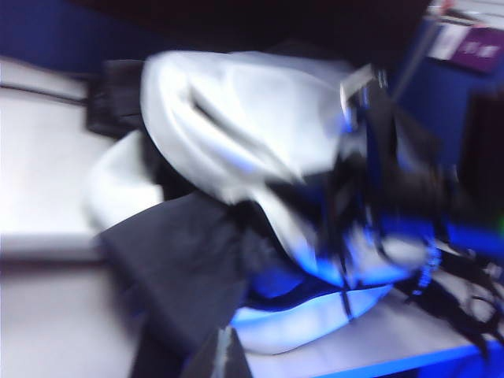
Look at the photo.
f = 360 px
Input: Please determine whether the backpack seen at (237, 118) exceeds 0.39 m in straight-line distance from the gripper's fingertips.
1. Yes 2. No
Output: 2
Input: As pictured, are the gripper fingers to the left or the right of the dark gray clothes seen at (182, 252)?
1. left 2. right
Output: 2
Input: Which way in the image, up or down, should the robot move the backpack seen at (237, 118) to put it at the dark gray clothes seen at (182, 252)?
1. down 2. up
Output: 1
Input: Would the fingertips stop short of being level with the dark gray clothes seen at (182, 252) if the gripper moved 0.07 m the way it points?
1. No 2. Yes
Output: 2
